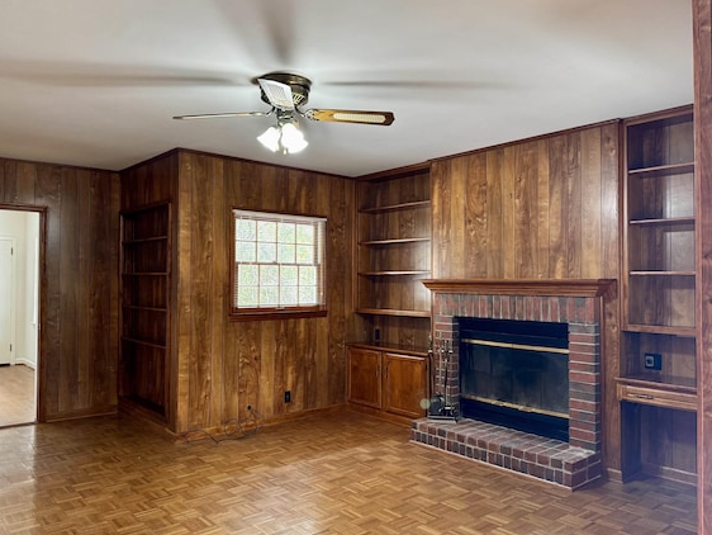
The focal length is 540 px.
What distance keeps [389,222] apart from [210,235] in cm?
210

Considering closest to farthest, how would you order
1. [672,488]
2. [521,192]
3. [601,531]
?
1. [601,531]
2. [672,488]
3. [521,192]

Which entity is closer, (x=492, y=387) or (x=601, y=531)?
(x=601, y=531)

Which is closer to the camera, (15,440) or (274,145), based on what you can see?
(274,145)

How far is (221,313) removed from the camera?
16.6 ft

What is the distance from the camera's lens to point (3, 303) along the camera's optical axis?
846cm

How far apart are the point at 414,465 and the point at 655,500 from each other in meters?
1.63

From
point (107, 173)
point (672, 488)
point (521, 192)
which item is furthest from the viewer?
point (107, 173)

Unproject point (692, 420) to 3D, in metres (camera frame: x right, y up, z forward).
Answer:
(2.36, -1.07, 3.80)

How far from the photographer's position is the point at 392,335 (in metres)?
6.13

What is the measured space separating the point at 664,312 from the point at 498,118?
1.83 metres

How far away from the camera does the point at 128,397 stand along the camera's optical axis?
19.2 feet

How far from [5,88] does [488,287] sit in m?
3.68

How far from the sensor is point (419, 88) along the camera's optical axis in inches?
128

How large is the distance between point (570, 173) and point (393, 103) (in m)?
1.58

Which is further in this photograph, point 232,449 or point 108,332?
point 108,332

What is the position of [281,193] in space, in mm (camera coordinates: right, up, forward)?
(-757, 758, 5552)

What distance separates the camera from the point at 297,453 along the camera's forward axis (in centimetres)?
451

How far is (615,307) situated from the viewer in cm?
391

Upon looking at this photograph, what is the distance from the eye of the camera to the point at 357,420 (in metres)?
5.57

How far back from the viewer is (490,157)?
15.4 feet

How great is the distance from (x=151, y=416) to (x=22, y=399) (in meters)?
2.19

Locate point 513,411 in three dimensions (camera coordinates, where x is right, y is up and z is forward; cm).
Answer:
(133, -121, 455)
